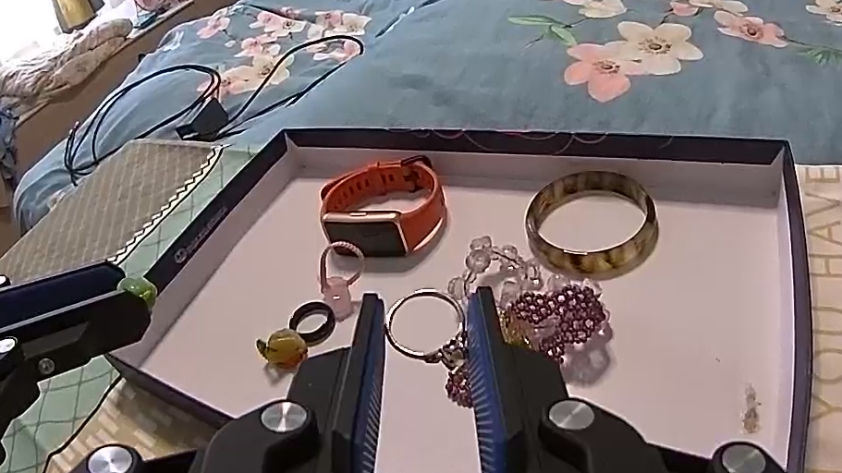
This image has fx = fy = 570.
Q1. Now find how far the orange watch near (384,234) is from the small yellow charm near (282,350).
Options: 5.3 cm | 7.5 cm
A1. 7.5 cm

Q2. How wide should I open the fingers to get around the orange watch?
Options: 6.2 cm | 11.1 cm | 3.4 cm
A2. 6.2 cm

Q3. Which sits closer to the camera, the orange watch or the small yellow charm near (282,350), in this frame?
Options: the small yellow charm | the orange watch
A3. the small yellow charm

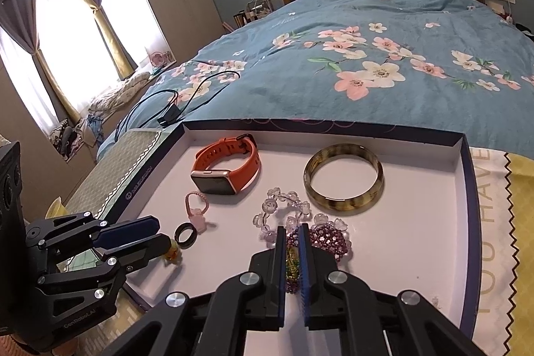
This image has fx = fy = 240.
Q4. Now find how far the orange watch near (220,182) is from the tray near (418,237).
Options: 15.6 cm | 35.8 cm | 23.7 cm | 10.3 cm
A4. 15.6 cm

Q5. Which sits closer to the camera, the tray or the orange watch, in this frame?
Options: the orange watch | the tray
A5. the tray

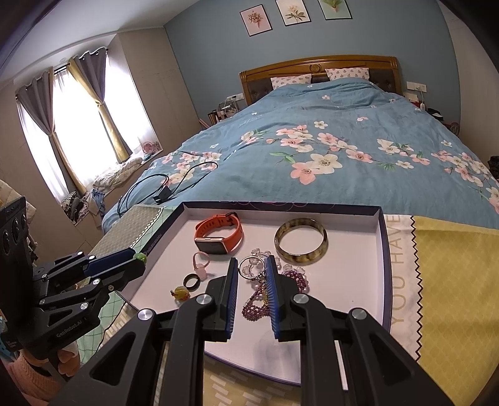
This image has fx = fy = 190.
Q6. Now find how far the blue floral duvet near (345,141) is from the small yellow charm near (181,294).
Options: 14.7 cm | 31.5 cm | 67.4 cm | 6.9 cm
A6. 67.4 cm

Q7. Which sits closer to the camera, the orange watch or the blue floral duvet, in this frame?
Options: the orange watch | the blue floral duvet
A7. the orange watch

